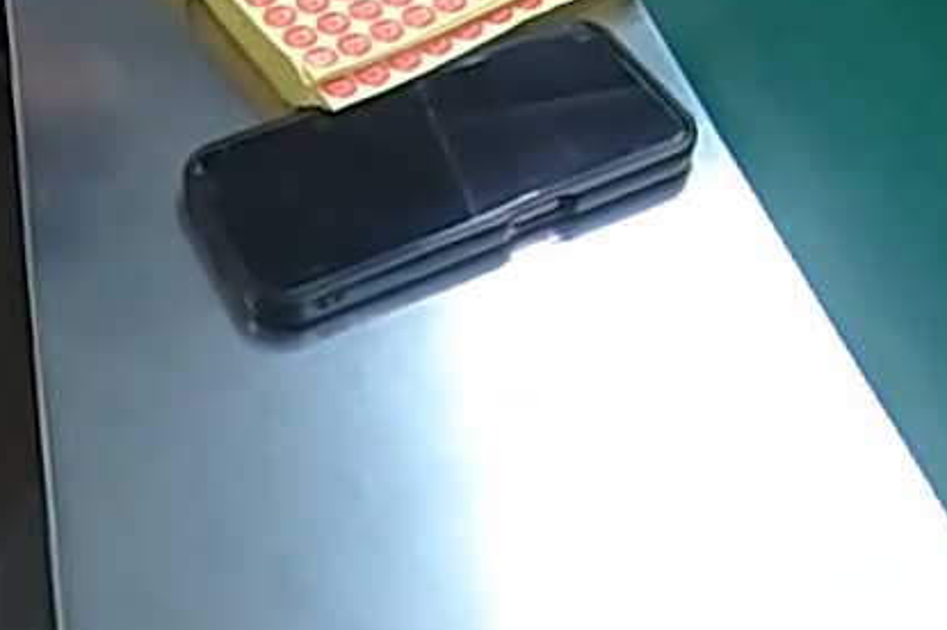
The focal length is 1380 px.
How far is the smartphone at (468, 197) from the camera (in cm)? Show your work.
Edges: (200, 261), (655, 77)
Physical size across the view ≈ 16.9 cm
Apparent size = √((655 - 200)² + (261 - 77)²) = 491 px
Distance = focal length · physical size / apparent size = 1380 · 16.9 / 491 = 47.5 cm
